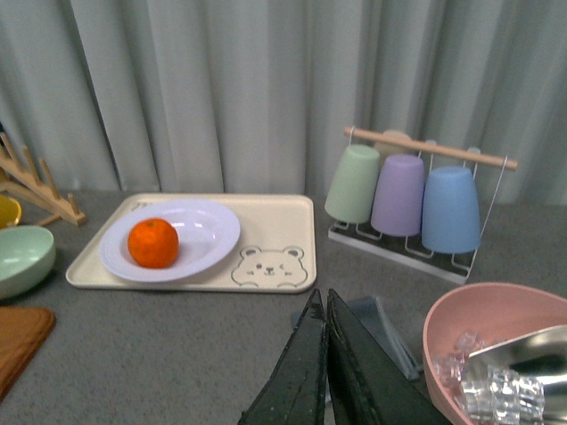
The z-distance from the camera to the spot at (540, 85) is 63 cm.
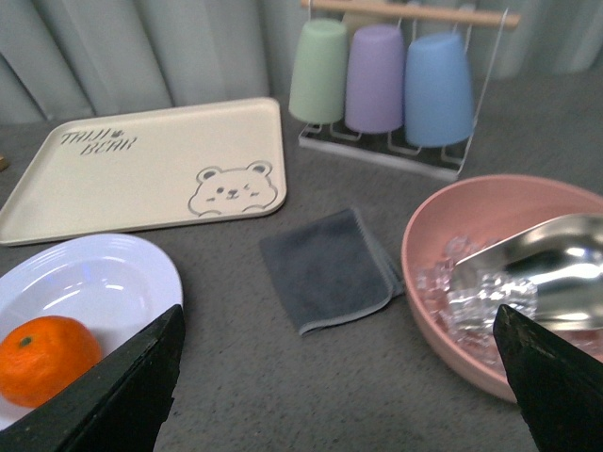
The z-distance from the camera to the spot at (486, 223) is 37 cm.
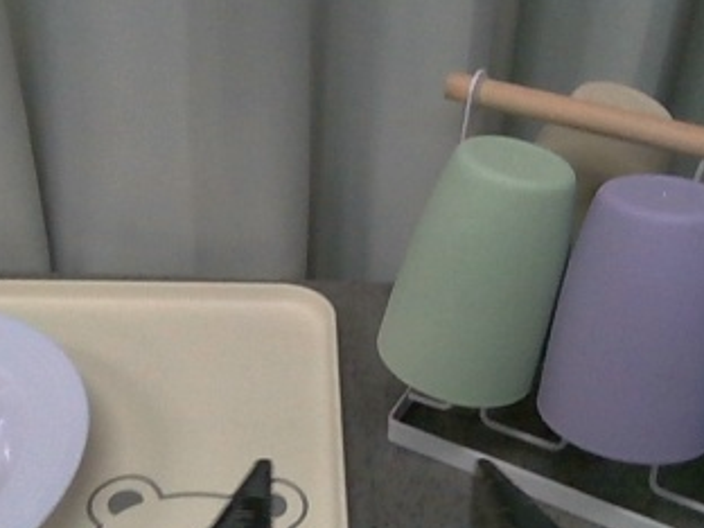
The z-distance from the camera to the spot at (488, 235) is 39 cm.
